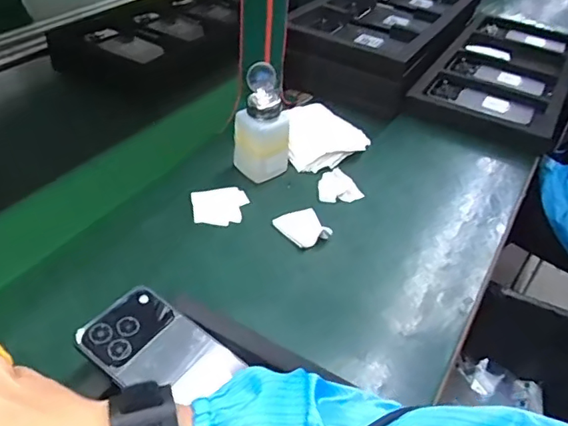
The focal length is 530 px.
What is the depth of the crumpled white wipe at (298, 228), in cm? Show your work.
Edge pixels: (272, 221), (332, 233)
True size ≈ 6.9 cm
Size in pixels = √((332 - 272)² + (233 - 221)²) = 61 px
Depth = focal length × true size / size in pixels = 530 × 6.9 / 61 = 60.0 cm
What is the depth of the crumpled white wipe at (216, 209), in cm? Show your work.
Edge pixels: (190, 201), (249, 201)
True size ≈ 6.9 cm
Size in pixels = 249 - 190 = 59 px
Depth = focal length × true size / size in pixels = 530 × 6.9 / 59 = 62.0 cm
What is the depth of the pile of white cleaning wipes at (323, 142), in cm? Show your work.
Edge pixels: (288, 141), (370, 141)
True size ≈ 11.4 cm
Size in pixels = 370 - 288 = 82 px
Depth = focal length × true size / size in pixels = 530 × 11.4 / 82 = 73.7 cm
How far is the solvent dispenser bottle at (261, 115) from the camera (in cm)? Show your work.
Edge pixels: (262, 61), (260, 183)
True size ≈ 14.6 cm
Size in pixels = √((262 - 260)² + (183 - 61)²) = 122 px
Depth = focal length × true size / size in pixels = 530 × 14.6 / 122 = 63.4 cm
